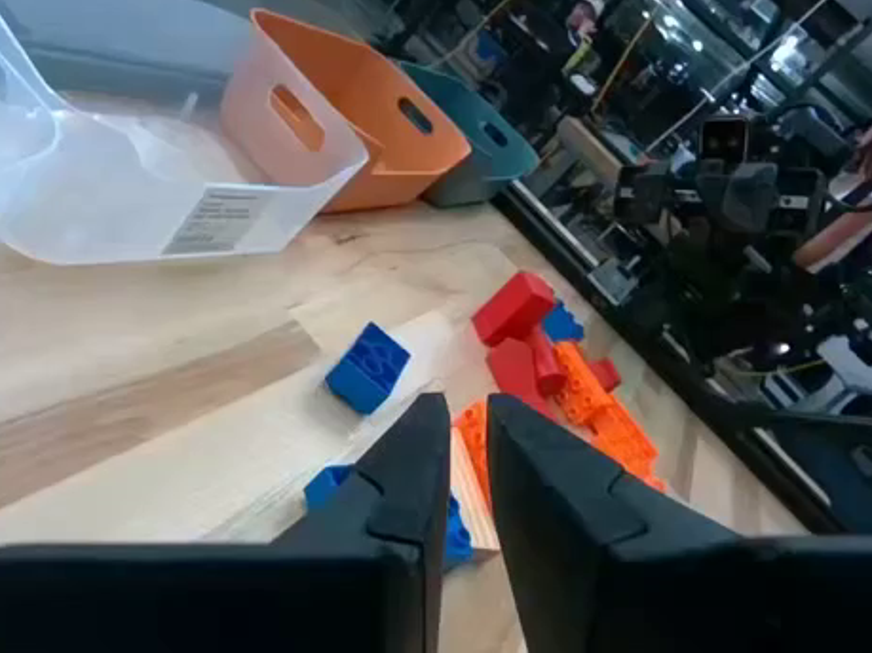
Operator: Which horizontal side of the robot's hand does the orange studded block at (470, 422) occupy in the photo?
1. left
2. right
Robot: 2
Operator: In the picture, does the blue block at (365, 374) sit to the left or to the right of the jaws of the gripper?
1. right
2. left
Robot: 2
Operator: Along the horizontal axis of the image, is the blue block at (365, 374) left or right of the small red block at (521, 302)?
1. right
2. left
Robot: 2
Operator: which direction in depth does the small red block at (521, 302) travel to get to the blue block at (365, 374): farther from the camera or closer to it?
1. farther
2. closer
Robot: 2
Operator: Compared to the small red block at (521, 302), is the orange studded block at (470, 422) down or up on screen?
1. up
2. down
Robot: 2
